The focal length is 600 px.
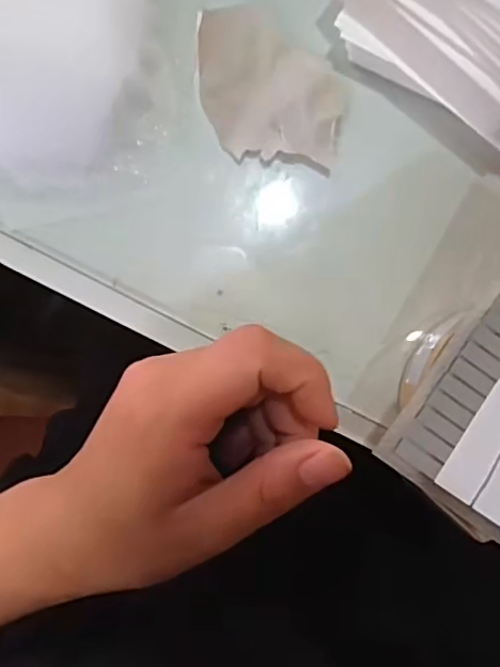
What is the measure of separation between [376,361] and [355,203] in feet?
0.256

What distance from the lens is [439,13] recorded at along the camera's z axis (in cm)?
23.9

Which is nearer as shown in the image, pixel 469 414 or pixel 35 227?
pixel 469 414

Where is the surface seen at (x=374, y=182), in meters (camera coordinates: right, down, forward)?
(0.061, -0.073, 0.289)

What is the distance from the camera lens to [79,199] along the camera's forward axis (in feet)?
0.941

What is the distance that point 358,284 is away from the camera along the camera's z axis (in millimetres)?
290

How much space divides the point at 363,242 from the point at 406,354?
0.193 feet

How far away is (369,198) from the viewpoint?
0.289 meters

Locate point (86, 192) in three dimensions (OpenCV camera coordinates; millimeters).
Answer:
(-75, -65, 286)

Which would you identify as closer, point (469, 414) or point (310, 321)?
point (469, 414)

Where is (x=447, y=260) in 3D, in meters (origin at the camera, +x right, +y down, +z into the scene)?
(0.097, -0.036, 0.287)

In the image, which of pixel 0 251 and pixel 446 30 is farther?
pixel 0 251

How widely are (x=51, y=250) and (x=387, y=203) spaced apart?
16.2cm

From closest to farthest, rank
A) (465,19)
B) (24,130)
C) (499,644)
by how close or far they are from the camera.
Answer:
(465,19) → (24,130) → (499,644)

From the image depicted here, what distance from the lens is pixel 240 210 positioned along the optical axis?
28.9 cm

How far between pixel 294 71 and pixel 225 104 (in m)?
0.036

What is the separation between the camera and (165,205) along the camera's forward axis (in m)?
0.287

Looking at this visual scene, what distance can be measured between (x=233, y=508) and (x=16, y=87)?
208 millimetres

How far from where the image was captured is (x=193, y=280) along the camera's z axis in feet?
0.949

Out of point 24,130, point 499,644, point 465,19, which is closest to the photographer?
point 465,19

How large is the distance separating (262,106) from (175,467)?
0.178 m

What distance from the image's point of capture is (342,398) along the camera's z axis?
0.948 ft

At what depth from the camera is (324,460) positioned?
0.625 ft
